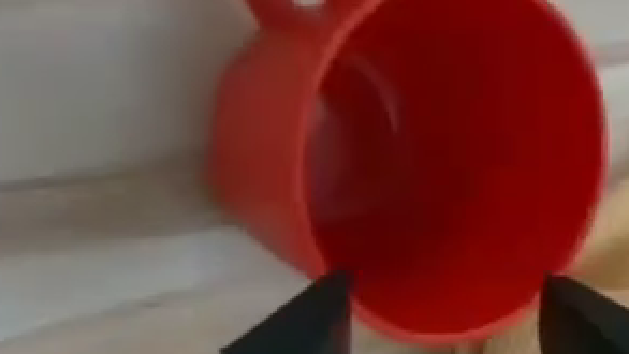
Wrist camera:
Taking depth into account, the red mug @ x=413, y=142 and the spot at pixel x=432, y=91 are 2.4 cm apart.
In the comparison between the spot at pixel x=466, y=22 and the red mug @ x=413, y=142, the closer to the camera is the spot at pixel x=466, y=22.
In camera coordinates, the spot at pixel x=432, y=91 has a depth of 22.6 cm.
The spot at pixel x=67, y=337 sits 23.1 cm from the camera.
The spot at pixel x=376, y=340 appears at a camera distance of 27.4 cm.
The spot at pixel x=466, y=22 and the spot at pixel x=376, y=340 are 13.7 cm apart.
